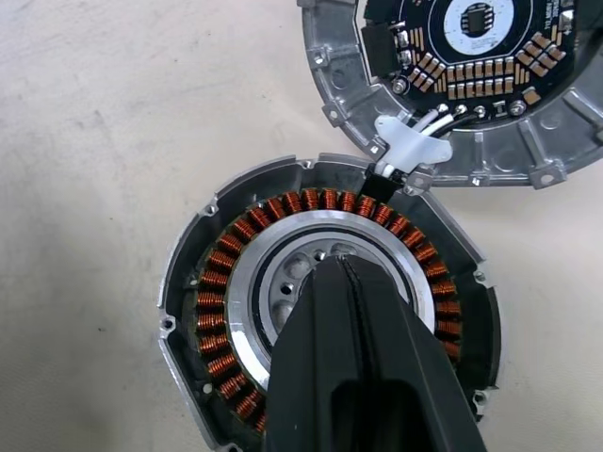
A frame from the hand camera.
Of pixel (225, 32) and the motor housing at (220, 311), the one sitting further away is pixel (225, 32).
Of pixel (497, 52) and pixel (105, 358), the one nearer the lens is pixel (497, 52).
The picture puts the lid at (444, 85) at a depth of 4 inches.
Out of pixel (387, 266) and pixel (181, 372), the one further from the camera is pixel (387, 266).
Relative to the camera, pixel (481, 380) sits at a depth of 4 inches.
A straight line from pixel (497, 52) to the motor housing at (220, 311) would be 4 inches long.
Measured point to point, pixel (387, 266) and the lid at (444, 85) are 2 inches apart.
